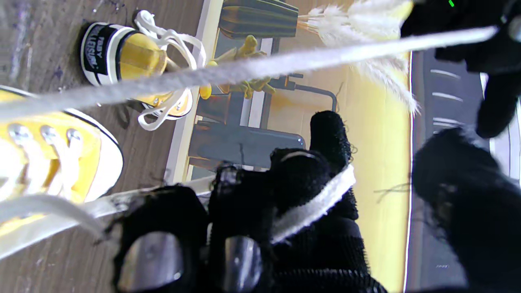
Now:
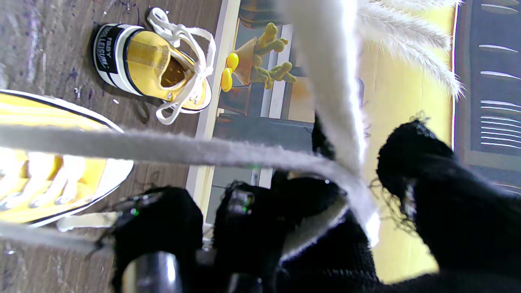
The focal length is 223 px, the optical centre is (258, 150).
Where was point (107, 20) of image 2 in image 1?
[97, 18]
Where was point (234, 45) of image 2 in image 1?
[214, 54]
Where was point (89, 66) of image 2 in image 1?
[75, 65]
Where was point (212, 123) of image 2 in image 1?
[190, 131]
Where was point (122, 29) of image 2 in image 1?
[115, 30]
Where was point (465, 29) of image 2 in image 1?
[420, 56]
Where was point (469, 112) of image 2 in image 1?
[424, 128]
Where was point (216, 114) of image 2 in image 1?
[194, 122]
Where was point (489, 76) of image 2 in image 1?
[439, 97]
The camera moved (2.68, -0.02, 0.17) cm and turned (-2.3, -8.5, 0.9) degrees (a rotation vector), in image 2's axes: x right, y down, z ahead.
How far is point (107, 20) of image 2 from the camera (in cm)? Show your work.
Same point in image 1: (97, 18)
Lens distortion: small
Corrected for the turn = (97, 18) rotated by (2.3, 8.5, -0.9) degrees = (138, 20)
Shift in x = 138 - 107 = 31 px
Pixels from centre = 138 - 258 = -120 px
Depth = (focal length · move right - pixels from centre · move ahead) / shift = (223 · 2.68 - (-120) · 0.17) / 31 = (597.64 - (-20.4)) / 31 = 618.04 / 31 = 19.9 cm
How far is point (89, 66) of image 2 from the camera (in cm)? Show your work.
Same point in image 1: (75, 65)
Lens distortion: small
Corrected for the turn = (75, 65) rotated by (2.3, 8.5, -0.9) degrees = (121, 66)
Shift in x = 121 - 89 = 32 px
Pixels from centre = 121 - 258 = -137 px
Depth = (focal length · move right - pixels from centre · move ahead) / shift = (223 · 2.68 - (-137) · 0.17) / 32 = (597.64 - (-23.29)) / 32 = 620.93 / 32 = 19.4 cm
